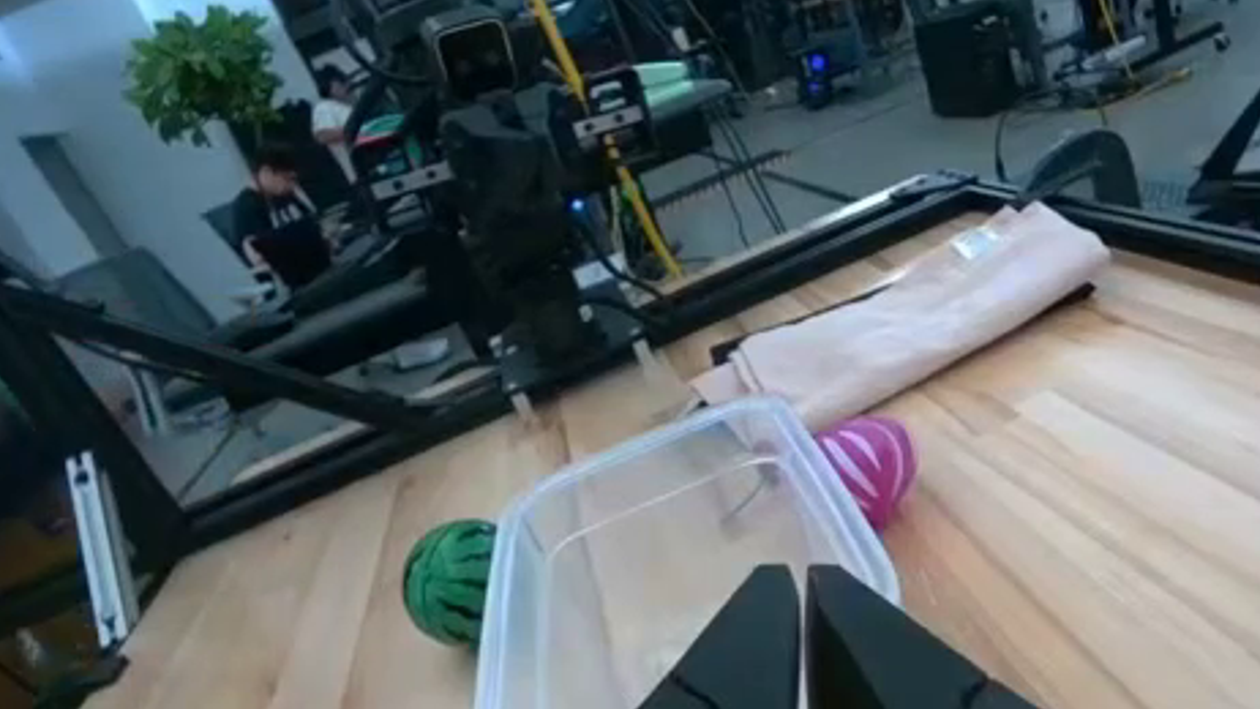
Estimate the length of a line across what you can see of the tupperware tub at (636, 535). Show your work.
Real size ≈ 12.5 cm
Edges: (478, 667), (835, 480)
Apparent size = sqrt((835 - 478)^2 + (667 - 480)^2) = 403 px
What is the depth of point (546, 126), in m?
0.532
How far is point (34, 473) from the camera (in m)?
0.736
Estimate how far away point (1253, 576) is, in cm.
30.0
